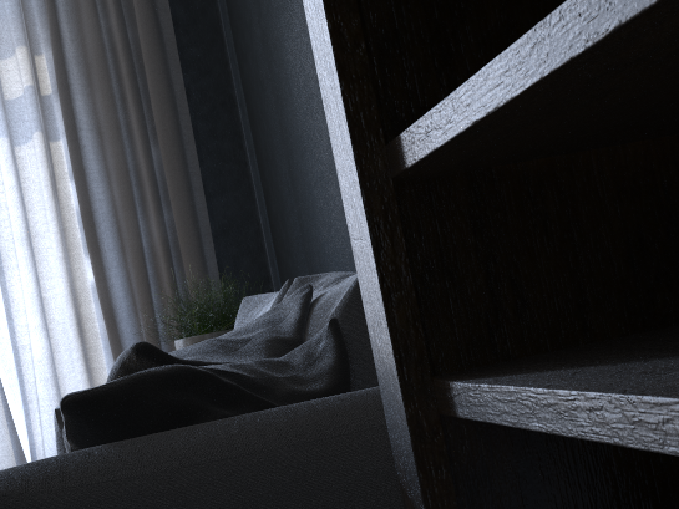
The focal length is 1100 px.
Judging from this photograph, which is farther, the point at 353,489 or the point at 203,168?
the point at 203,168

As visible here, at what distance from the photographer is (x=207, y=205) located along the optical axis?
15.2 ft

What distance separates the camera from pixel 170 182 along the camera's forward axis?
4388mm

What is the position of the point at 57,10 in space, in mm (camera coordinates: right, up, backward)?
(-1120, 971, -4368)

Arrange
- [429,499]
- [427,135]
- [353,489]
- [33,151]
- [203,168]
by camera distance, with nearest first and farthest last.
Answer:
[427,135]
[429,499]
[353,489]
[33,151]
[203,168]

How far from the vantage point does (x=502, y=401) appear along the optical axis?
0.87 metres

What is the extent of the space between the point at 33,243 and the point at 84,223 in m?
0.21

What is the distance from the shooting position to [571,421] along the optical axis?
75 centimetres

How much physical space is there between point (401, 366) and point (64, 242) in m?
3.45

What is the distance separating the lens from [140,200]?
4.39 meters

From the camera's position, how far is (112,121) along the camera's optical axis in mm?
4357

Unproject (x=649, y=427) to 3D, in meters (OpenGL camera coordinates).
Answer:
(0.18, -0.10, -0.64)

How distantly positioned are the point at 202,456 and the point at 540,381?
47 centimetres

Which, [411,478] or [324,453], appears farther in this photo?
[324,453]

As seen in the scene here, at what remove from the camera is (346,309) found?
62.0 inches

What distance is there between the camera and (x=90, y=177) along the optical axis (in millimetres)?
4332

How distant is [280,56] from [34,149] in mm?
1272

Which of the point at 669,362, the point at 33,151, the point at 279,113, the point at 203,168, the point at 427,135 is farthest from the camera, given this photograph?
the point at 203,168

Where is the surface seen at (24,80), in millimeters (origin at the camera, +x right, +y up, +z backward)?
(-1253, 693, -4357)

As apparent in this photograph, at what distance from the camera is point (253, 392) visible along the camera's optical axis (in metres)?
1.47

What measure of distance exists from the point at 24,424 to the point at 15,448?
0.33 feet

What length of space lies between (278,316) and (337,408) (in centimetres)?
64

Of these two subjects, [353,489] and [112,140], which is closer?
[353,489]
